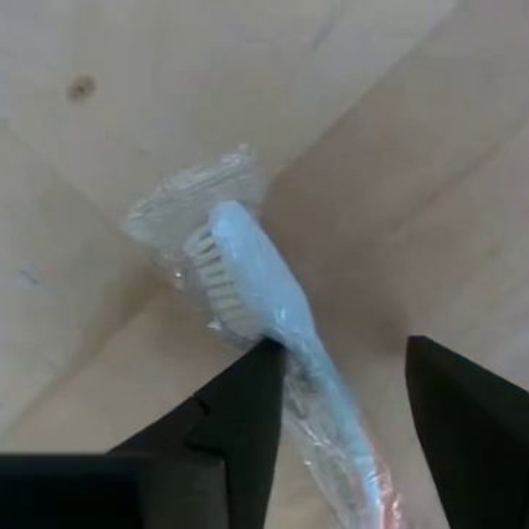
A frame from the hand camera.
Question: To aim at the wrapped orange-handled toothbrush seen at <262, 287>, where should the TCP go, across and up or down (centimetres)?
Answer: 1.7 cm left; 1.8 cm up

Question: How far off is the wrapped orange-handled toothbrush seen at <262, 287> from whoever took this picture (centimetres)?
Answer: 9.8 cm

